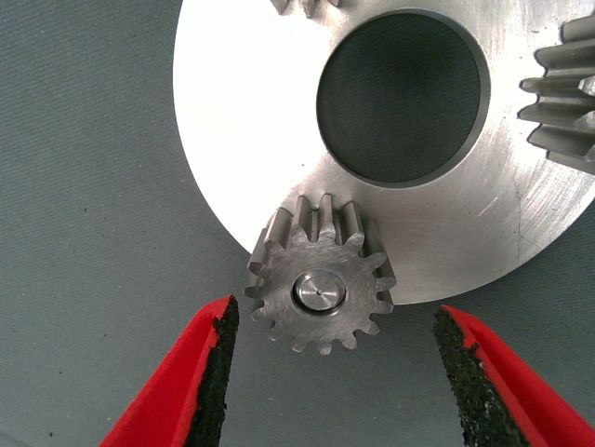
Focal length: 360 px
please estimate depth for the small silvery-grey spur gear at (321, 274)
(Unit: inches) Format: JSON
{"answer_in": 3.8}
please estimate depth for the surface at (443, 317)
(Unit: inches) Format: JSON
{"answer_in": 3.9}
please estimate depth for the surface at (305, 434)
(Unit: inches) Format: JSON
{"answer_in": 6.5}
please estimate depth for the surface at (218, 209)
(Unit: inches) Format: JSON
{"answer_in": 4.6}
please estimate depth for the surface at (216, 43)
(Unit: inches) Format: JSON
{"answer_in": 3.9}
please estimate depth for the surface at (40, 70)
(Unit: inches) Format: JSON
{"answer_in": 4.4}
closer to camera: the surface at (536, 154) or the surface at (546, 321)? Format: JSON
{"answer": "surface at (536, 154)"}
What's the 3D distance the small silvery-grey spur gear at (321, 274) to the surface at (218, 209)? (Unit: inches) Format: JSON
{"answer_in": 1.7}
